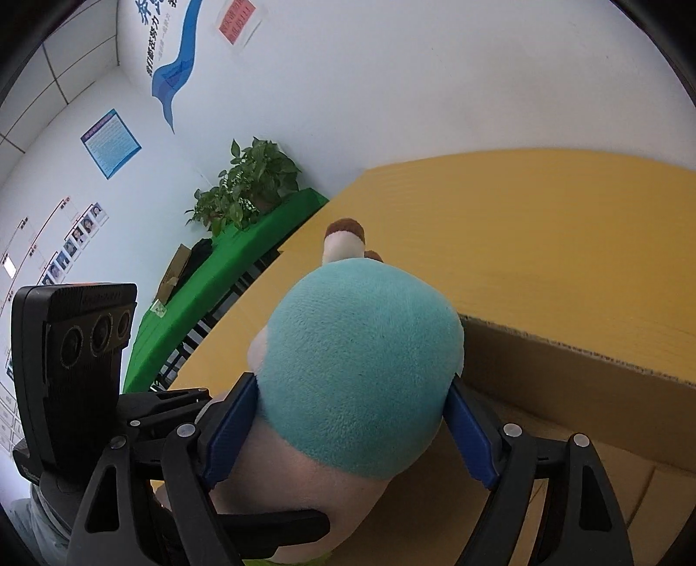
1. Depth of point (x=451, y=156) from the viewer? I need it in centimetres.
The depth is 56.2 cm.
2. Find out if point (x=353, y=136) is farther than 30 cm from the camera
Yes
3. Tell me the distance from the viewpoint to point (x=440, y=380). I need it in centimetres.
I'd estimate 9.7 cm.
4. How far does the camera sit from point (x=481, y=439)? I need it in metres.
0.068 m from the camera.
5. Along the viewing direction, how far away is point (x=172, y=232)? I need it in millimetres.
The camera is 1765 mm from point (x=172, y=232).
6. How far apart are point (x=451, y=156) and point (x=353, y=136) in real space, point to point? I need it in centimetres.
The distance is about 27.0 cm.
